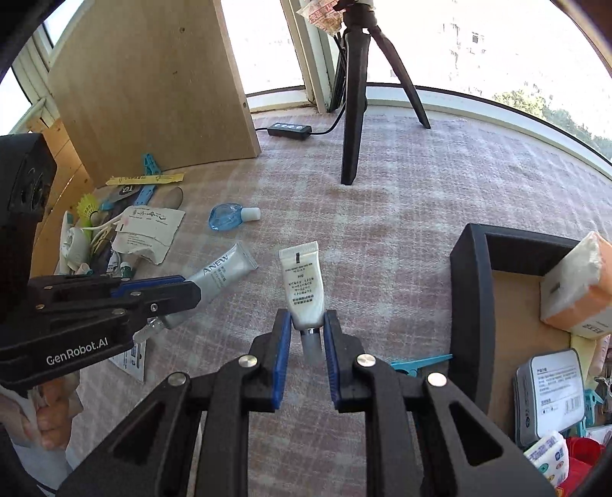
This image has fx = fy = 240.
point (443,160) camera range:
9 inches
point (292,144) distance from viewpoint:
11 inches
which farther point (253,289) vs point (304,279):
point (253,289)
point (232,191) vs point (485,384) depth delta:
7 inches
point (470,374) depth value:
4 inches
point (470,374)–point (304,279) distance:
5 inches
